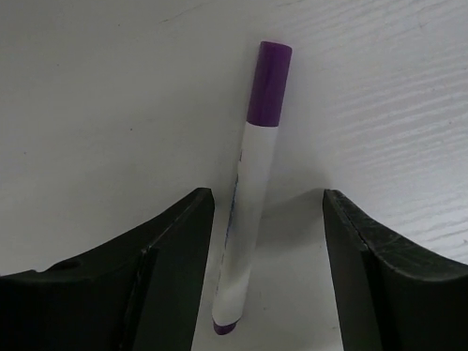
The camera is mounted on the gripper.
Query: What is the distance that the fingertips are from the purple cap seen at (x=273, y=56)? I need it in cm. Digits only.
Result: 5.5
